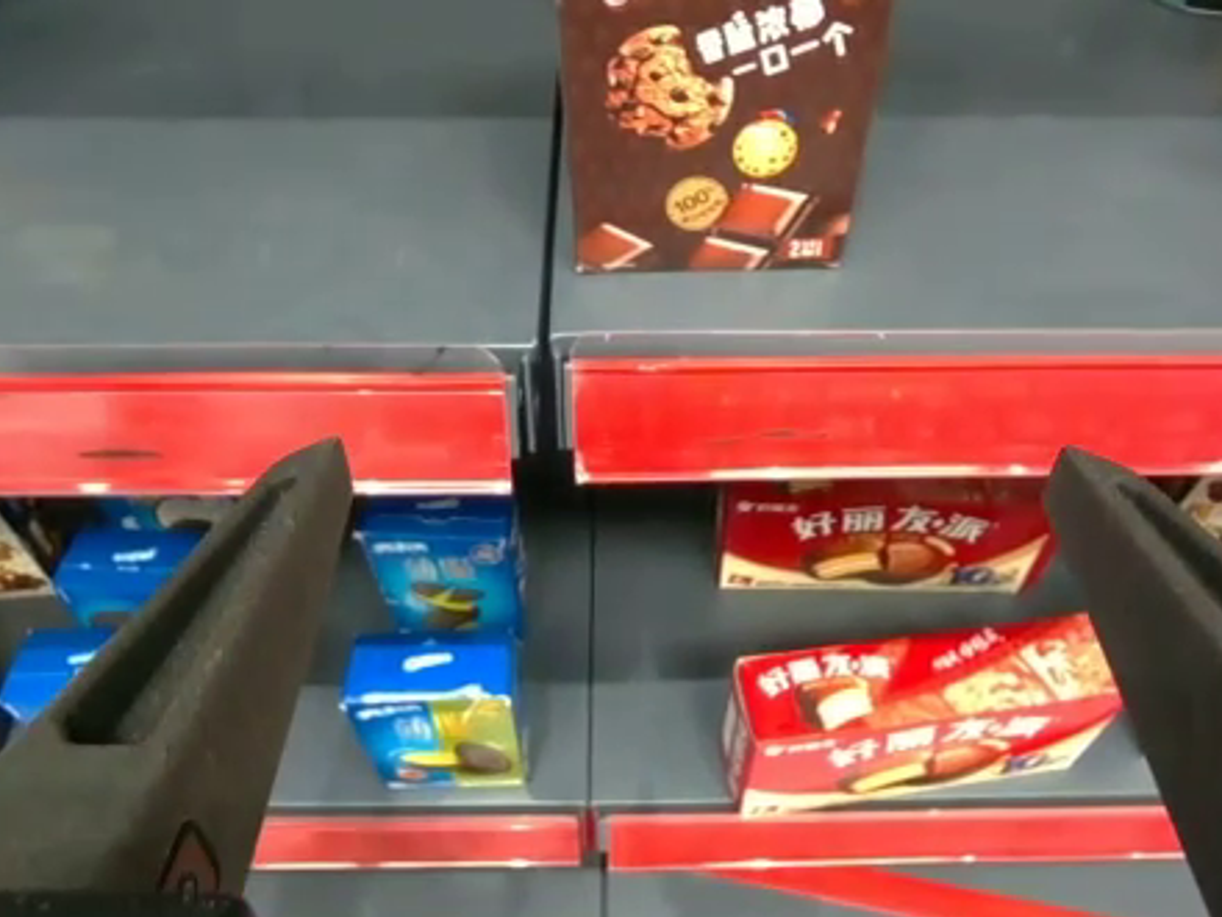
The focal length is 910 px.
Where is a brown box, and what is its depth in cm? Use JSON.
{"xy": [720, 87], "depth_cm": 26.9}
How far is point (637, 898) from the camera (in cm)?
88.5
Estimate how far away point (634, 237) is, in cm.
30.6
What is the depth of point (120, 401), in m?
0.287
